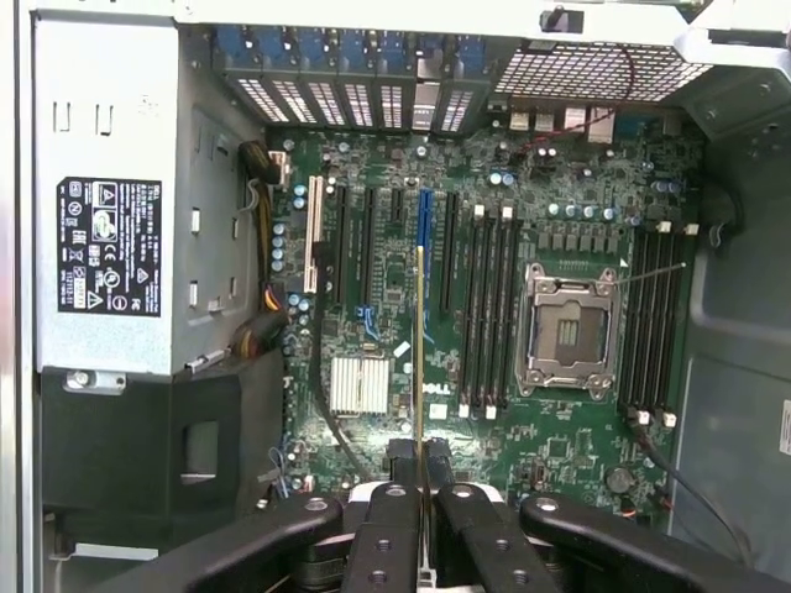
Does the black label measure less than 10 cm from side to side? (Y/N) Y
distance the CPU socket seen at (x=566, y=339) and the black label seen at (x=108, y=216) ~31 cm
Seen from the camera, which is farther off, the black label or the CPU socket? The CPU socket
